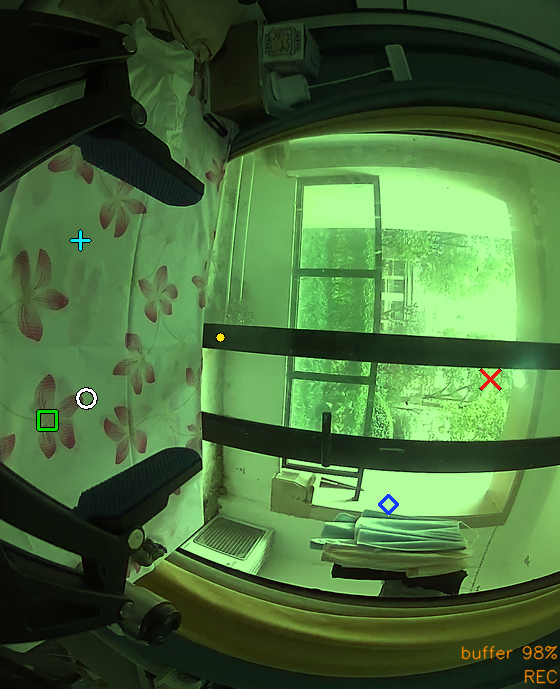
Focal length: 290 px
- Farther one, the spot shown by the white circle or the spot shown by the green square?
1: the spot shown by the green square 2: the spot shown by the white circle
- 2
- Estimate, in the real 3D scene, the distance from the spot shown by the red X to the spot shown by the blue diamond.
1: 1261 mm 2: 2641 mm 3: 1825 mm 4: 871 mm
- 3
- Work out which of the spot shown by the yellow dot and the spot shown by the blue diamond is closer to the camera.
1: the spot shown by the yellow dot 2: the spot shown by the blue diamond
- 1
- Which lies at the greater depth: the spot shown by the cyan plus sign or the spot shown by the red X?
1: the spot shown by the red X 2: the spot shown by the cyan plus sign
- 1
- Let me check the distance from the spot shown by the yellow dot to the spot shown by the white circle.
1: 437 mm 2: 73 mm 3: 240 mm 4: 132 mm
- 1
